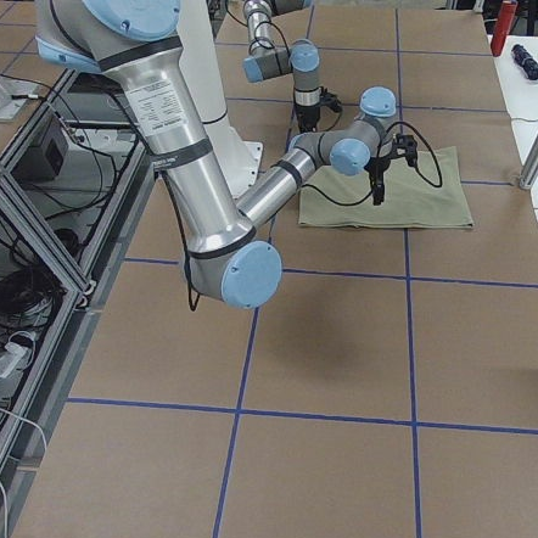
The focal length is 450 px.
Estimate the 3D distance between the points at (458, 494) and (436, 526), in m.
0.078
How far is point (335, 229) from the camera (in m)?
1.341
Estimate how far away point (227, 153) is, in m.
1.379
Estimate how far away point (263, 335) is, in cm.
113.1
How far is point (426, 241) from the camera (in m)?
1.315
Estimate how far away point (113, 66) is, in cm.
57.8
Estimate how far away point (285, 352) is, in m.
1.105
